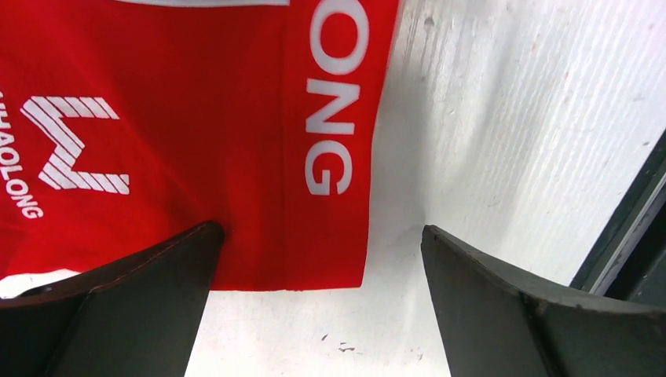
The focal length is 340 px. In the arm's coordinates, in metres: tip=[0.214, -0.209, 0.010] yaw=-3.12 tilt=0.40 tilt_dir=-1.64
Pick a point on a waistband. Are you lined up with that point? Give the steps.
Waistband: pixel (330, 118)
Spot straight below the gripper: (319, 231)
Offset right in the image ≈ 0.005 m
Offset up in the image ≈ 0.051 m
Image right, in the arm's axes = (cos(yaw), sin(yaw)) = (cos(-3.12), sin(-3.12)) = (-1.000, -0.022)
Image up, in the arm's axes = (-sin(yaw), cos(yaw)) = (0.022, -1.000)
Move = offset right · image right + offset up · image up = 0.005 · (-1.000, -0.022) + 0.051 · (0.022, -1.000) = (-0.004, -0.051) m
Goal = tip + move = (0.214, -0.209) + (-0.004, -0.051) = (0.210, -0.260) m
Distance to move = √((-0.004)² + (-0.051)²) = 0.051 m
Lined up (within 0.02 m)? 0.051 ≥ 0.02, so no
